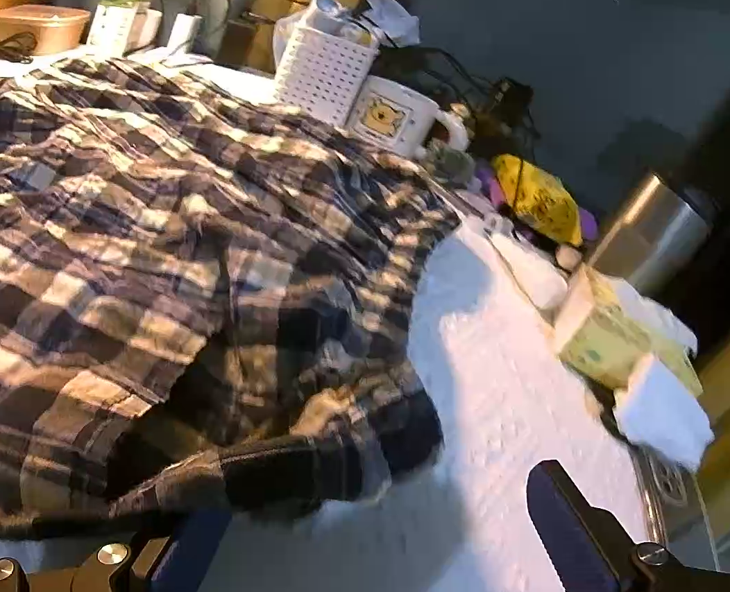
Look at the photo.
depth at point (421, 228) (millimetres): 298
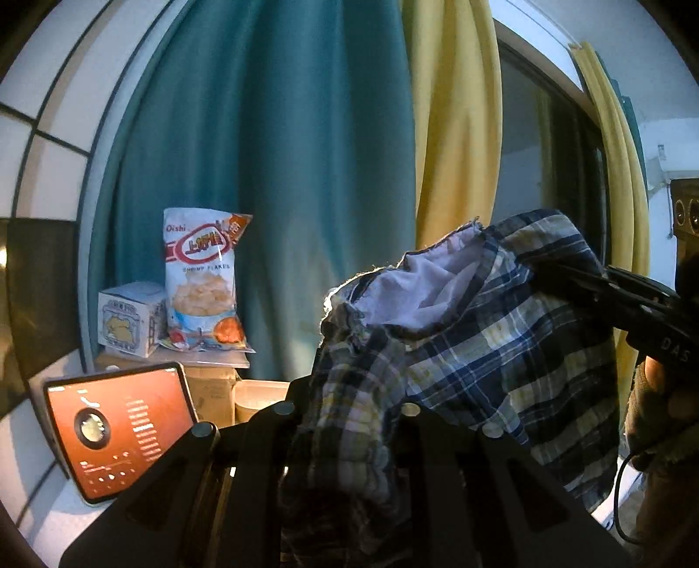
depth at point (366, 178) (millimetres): 516
